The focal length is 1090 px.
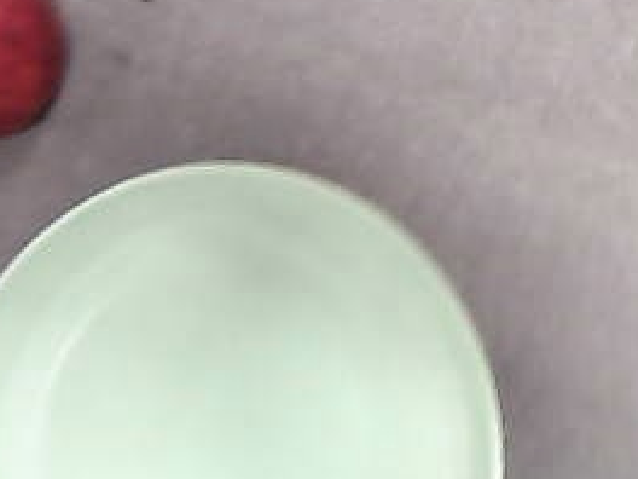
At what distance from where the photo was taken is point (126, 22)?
421 mm

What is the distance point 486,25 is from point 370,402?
13.3cm

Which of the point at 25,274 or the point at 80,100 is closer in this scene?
the point at 25,274

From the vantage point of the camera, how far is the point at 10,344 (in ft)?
1.29

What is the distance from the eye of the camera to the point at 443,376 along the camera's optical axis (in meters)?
0.35

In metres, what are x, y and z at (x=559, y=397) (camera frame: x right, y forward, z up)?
(0.077, 0.347, -0.051)

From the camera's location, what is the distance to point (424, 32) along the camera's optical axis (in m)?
0.38

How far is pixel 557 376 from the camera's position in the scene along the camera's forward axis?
34.8cm

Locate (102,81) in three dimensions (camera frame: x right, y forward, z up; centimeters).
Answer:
(-8.1, 42.0, 5.9)

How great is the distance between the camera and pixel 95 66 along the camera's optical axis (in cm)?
42.2

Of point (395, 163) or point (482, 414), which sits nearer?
point (482, 414)

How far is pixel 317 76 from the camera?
39.3cm

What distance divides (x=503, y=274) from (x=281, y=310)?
77 mm

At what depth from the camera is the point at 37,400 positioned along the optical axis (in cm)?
39.6

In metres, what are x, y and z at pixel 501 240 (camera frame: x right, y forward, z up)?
(0.060, 0.362, 0.000)

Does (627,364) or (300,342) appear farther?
(300,342)

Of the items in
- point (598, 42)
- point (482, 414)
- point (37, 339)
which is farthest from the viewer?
point (37, 339)

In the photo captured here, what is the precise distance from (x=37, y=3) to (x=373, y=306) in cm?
15.7

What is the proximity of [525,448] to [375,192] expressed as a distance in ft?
0.33

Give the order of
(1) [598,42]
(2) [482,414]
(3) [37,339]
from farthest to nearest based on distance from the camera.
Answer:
1. (3) [37,339]
2. (1) [598,42]
3. (2) [482,414]

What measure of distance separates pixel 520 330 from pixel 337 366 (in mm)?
62

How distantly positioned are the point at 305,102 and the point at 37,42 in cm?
9.4

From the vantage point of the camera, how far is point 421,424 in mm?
353
